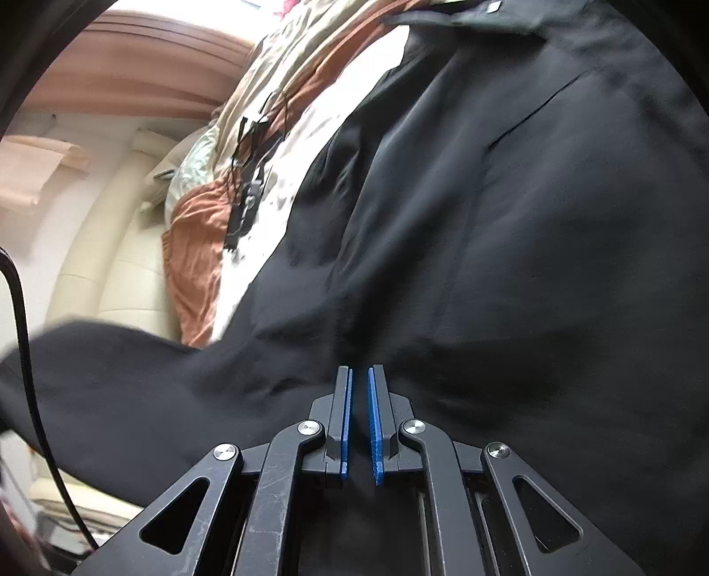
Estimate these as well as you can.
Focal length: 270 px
Is there a large black garment in this image?

yes

